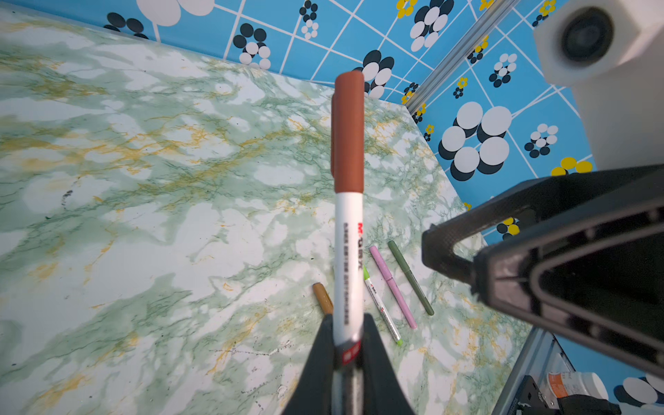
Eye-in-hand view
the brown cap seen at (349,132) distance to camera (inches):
3.3
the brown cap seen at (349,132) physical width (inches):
0.5
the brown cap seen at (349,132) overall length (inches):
1.6
